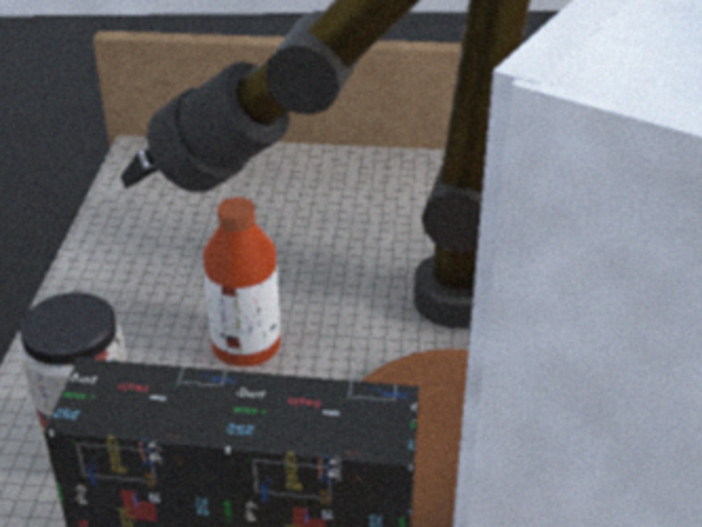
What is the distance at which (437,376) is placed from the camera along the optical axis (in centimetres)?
88.3

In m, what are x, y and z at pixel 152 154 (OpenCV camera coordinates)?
(-0.169, -0.092, 0.907)

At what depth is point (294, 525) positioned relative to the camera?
1.858 feet

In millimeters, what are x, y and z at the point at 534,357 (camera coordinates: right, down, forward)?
(58, 30, 343)

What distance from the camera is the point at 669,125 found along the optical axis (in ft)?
0.905

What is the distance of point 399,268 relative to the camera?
3.328 feet

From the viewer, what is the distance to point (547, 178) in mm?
304

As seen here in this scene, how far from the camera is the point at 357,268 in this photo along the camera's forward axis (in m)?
1.014

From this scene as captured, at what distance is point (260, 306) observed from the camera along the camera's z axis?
0.873 meters

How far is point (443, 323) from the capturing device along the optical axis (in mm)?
941
